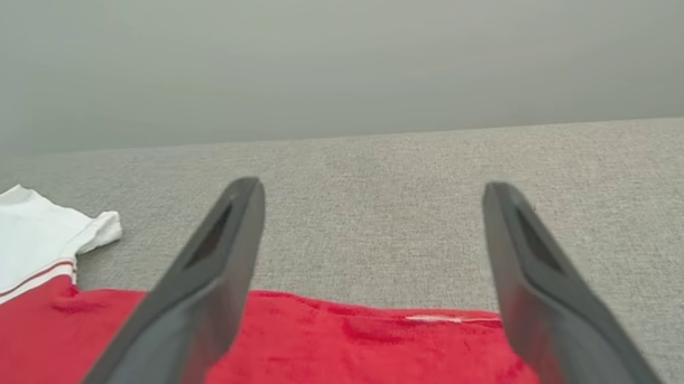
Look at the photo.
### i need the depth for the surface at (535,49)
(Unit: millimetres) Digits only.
579

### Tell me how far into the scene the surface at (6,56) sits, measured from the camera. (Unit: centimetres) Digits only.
73.3

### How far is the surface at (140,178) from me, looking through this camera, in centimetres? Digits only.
43.7

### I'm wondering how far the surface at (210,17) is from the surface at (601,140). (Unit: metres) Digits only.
0.451

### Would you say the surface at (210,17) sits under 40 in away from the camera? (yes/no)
yes

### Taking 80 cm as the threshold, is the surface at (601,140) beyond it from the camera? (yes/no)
no

